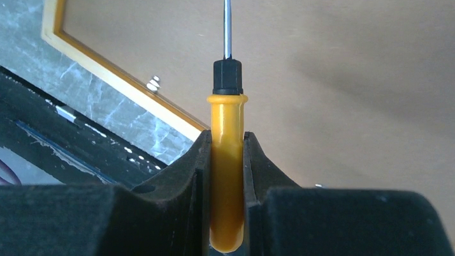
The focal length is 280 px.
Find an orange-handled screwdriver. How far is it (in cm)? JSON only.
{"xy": [227, 161], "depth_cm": 9.9}
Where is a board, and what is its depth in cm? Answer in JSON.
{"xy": [373, 64], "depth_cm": 19.7}
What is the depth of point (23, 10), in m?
0.30
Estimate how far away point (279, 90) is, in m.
0.23
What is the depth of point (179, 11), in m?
0.24
